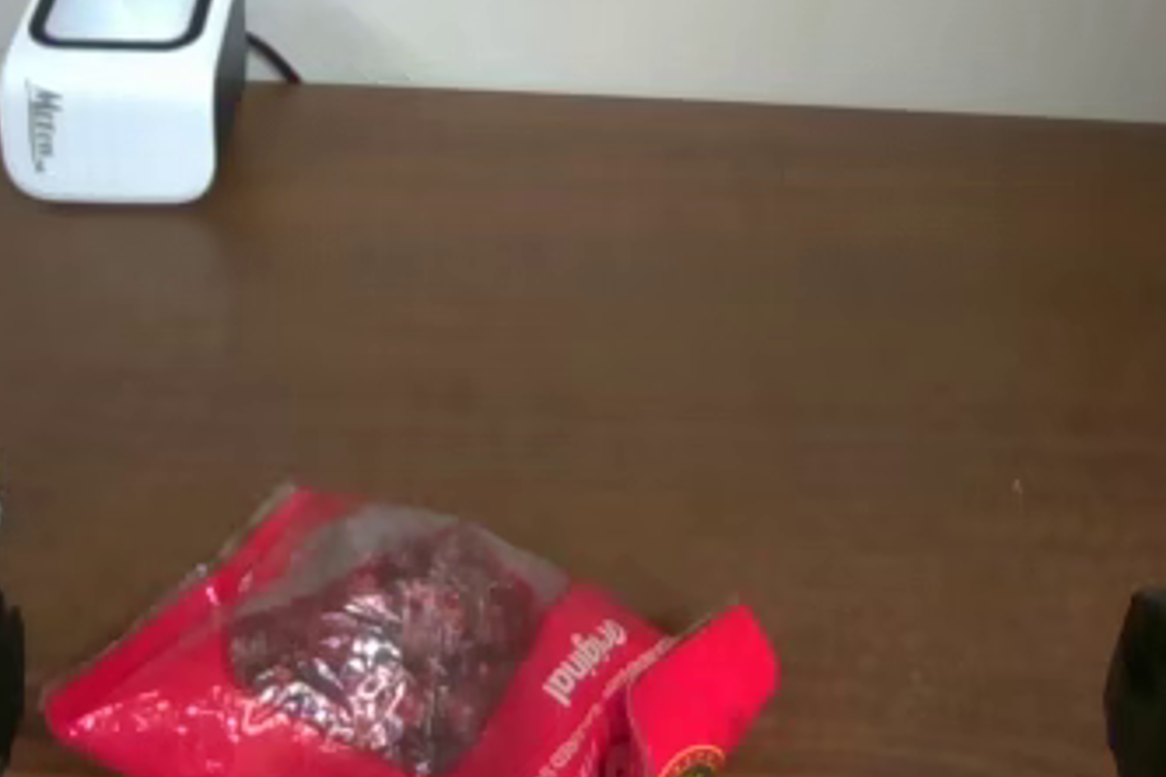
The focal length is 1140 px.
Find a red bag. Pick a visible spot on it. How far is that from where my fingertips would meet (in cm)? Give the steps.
Where the fingertips would meet: pixel (558, 640), depth ≈ 9.5 cm
Red bag: pixel (379, 698), depth ≈ 24.7 cm
Ahead = object depth - fingertip depth = 24.7 - 9.5 = 15.2 cm
Right of the fingertips ≈ -3.9 cm
Down from the fingertips ≈ 6.9 cm
Distance = sqrt(ahead^2 + right^2 + down^2) = sqrt(15.2^2 + (-3.9)^2 + 6.9^2) = 17.1 cm
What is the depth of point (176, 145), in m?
0.482
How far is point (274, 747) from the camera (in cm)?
23.6
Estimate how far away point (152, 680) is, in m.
0.248
